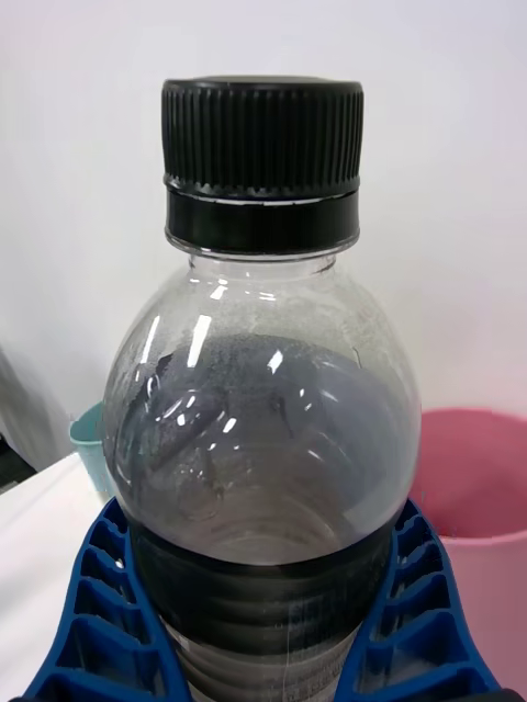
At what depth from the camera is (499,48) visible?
0.980 ft

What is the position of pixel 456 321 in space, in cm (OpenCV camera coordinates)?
(17.8, -2.9, 38.9)

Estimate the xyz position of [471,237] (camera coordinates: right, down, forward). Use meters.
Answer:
(0.175, -0.097, 0.354)

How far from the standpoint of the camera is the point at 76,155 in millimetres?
707

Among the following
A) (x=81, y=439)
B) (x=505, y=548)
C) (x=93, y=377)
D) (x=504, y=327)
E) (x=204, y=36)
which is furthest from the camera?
(x=93, y=377)

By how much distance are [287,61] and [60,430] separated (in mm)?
1343

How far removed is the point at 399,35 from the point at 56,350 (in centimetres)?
107.0

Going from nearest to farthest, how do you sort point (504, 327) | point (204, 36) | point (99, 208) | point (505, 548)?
point (505, 548), point (504, 327), point (204, 36), point (99, 208)

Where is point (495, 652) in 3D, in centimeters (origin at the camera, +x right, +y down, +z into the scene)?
(16.2, 20.4, 29.2)

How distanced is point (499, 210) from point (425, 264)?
0.073 m

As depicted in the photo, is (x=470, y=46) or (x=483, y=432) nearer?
(x=470, y=46)

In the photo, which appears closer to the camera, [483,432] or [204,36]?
[483,432]

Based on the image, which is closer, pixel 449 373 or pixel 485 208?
pixel 485 208

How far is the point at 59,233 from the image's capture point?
2.837 feet

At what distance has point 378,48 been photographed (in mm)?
347

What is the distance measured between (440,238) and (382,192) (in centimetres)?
6.8

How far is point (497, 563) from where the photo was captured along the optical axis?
0.850 ft

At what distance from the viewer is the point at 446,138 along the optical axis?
340mm

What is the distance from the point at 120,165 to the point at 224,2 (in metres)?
0.283

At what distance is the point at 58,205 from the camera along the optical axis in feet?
2.685

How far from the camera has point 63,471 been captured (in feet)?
3.141

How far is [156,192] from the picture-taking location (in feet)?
1.992

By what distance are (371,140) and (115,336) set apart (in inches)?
25.63
